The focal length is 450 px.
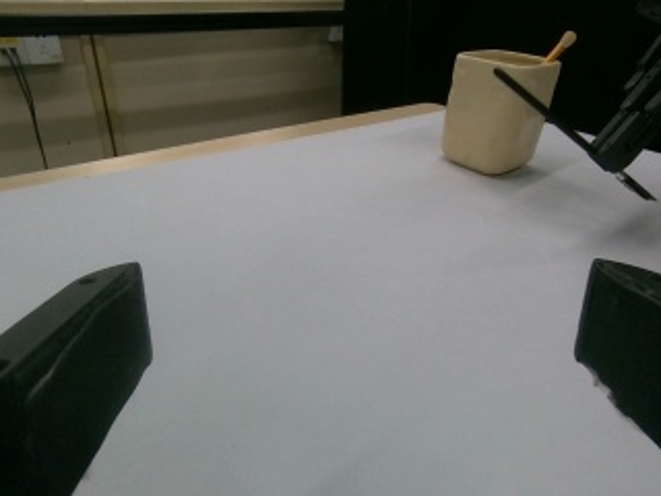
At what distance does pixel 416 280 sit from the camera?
0.308 metres

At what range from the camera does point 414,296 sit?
29.3 cm

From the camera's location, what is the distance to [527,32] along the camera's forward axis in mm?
1022

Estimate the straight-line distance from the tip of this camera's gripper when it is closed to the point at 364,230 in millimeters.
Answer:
251

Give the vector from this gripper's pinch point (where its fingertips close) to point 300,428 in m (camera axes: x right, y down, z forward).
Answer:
(-0.020, 0.075, 0.090)

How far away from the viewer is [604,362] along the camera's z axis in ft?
0.269

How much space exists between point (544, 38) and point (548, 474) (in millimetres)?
1045

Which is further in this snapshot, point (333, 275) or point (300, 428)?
point (333, 275)

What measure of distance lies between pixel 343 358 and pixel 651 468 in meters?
0.145

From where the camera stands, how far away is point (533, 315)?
0.284 m

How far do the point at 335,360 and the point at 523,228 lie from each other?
22.6 cm

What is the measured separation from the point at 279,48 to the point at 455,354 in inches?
65.71

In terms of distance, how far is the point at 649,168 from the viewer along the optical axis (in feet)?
1.709

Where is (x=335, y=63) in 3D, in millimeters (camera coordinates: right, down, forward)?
(21, -773, 1873)

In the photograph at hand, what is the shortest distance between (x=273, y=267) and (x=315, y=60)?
5.517 feet

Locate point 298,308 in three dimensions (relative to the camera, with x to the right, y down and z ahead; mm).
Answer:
(-20, 38, 276)

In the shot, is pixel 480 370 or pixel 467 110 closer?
pixel 480 370

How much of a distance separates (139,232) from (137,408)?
17.0 centimetres

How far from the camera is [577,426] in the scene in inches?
8.44

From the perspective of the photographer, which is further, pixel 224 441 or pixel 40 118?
pixel 40 118

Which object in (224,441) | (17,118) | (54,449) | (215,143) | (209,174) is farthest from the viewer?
(17,118)

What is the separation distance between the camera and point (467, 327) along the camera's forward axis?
0.270 metres

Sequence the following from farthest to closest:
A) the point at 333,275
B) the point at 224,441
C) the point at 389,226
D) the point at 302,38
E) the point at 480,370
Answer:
1. the point at 302,38
2. the point at 389,226
3. the point at 333,275
4. the point at 480,370
5. the point at 224,441

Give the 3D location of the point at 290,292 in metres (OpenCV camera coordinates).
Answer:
(-0.026, 0.029, 0.290)

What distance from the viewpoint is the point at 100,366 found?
0.072 meters

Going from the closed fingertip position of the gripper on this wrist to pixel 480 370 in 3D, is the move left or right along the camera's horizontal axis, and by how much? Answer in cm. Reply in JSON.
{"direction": "right", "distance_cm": 7.3}

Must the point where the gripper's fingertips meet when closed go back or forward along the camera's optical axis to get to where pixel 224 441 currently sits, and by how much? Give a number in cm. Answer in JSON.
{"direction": "forward", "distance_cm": 8.2}
